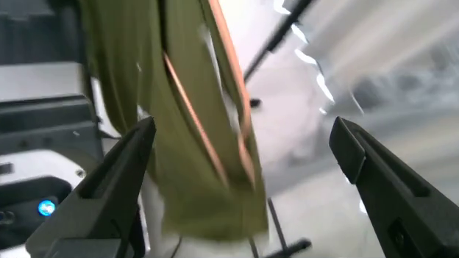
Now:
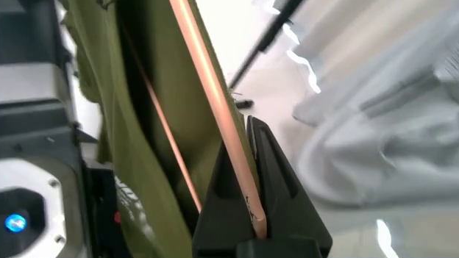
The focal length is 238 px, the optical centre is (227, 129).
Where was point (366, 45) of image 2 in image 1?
[375, 45]
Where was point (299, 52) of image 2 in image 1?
[307, 52]
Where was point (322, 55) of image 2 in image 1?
[330, 55]
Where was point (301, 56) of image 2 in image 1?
[309, 56]
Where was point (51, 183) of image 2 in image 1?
[78, 173]
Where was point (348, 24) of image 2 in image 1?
[357, 24]
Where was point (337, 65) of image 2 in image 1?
[346, 65]
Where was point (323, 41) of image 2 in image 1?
[332, 41]
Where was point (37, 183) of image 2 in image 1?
[65, 172]
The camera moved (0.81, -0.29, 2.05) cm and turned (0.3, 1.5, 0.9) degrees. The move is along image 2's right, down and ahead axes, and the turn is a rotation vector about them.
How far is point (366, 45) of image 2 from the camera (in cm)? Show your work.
In image 1: (375, 45)
Lens distortion: small
Without the rotation = (375, 45) rotated by (-0.3, -1.5, -0.9) degrees = (365, 45)
Shift in x = 365 − 366 = -1 px, too small to triangulate
Depth ≈ 117.2 cm
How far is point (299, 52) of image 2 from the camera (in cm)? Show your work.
In image 1: (307, 52)
Lens distortion: small
Without the rotation = (307, 52) rotated by (-0.3, -1.5, -0.9) degrees = (299, 53)
Shift in y = 53 − 52 = 1 px, too small to triangulate
Depth ≈ 152.8 cm
